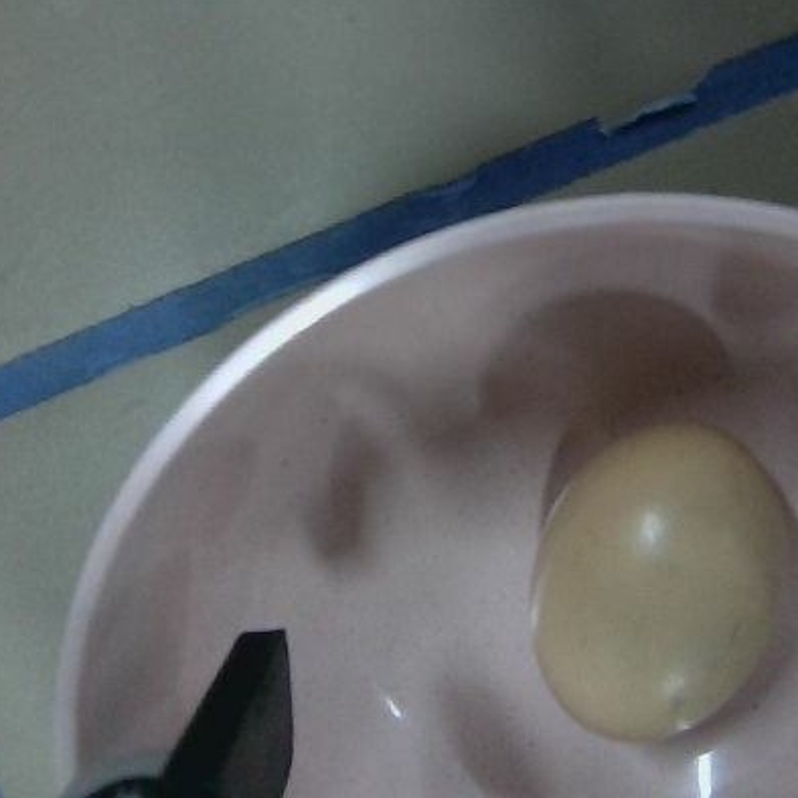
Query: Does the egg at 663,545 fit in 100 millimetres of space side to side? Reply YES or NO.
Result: YES
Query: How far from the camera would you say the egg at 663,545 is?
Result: I'd estimate 15.4 centimetres.
